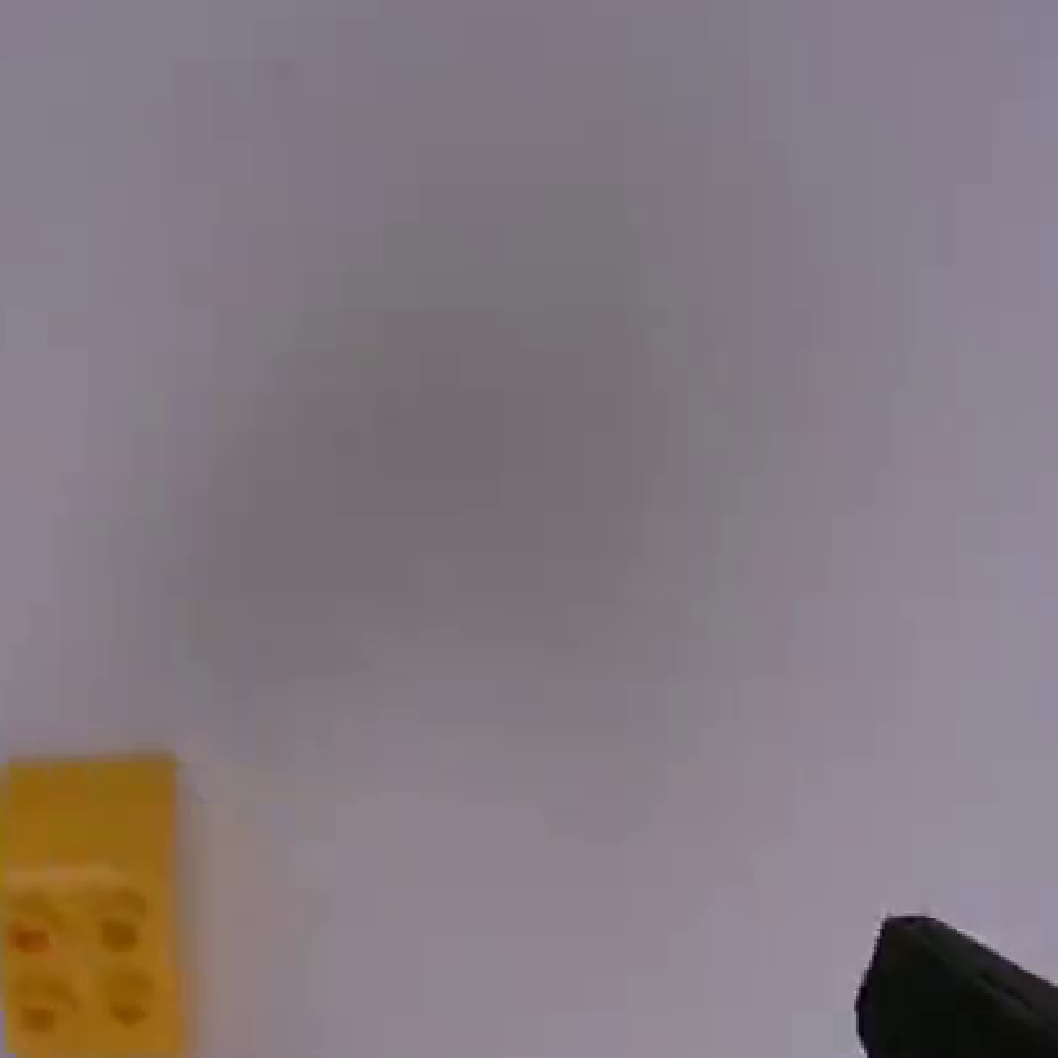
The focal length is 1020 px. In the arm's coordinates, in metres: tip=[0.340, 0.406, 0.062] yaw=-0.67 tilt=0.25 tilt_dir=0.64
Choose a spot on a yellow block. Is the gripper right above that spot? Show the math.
Yellow block: at (81, 854)
Spot straight below the gripper: (354, 689)
Offset right in the picture ≈ -0.048 m
Offset up in the picture ≈ -0.023 m
Picture right, in the arm's axes = (cos(yaw), sin(yaw)) = (cos(-0.67), sin(-0.67)) = (0.784, -0.621)
Picture up, in the arm's axes = (-sin(yaw), cos(yaw)) = (0.621, 0.784)
Move = offset right * picture right + offset up * picture up = -0.048 * (0.784, -0.621) + (-0.023) * (0.621, 0.784) = (-0.052, 0.012) m
Goal = tip + move = (0.340, 0.406) + (-0.052, 0.012) = (0.288, 0.418) m
Length of the move = sqrt((-0.052)^2 + 0.012^2) = 0.053 m
Lined up (within 0.02 m)? 0.053 >= 0.02, so no
